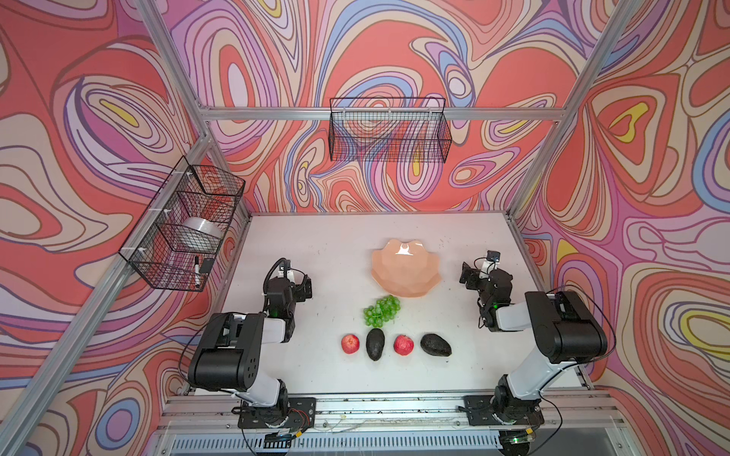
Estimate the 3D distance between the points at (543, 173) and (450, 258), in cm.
48.5
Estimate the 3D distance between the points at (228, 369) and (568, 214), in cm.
106.1
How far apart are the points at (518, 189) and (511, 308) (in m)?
0.731
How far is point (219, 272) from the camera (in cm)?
105.9
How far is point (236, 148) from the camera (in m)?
1.021
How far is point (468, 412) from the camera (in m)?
0.748
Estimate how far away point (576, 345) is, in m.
0.481
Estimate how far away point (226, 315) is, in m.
0.507
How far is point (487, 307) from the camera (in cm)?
76.5
